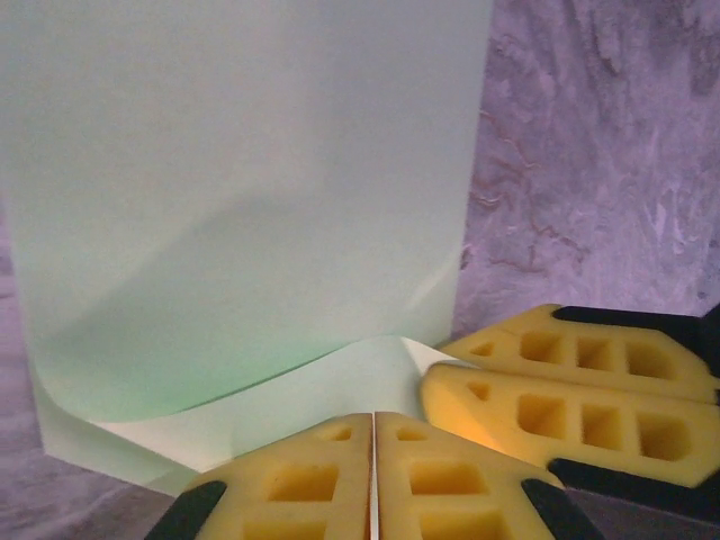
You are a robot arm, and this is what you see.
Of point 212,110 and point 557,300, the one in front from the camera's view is point 212,110.
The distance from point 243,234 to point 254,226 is 0.1 in.
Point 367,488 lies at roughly 2.5 in from the camera.
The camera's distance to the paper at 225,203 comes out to 3.0 in.
